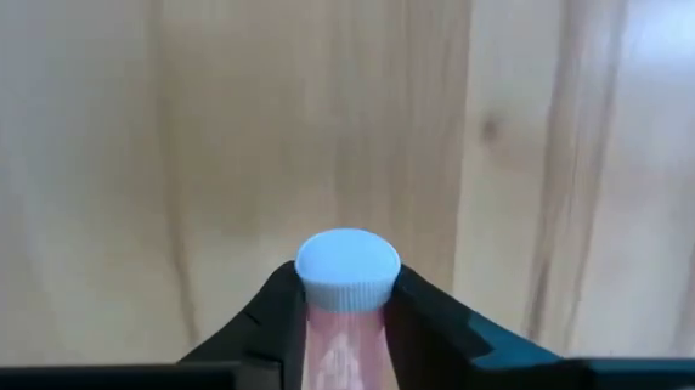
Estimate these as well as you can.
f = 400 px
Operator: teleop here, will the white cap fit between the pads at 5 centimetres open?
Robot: yes
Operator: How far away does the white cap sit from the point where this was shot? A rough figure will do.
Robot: ~10 centimetres
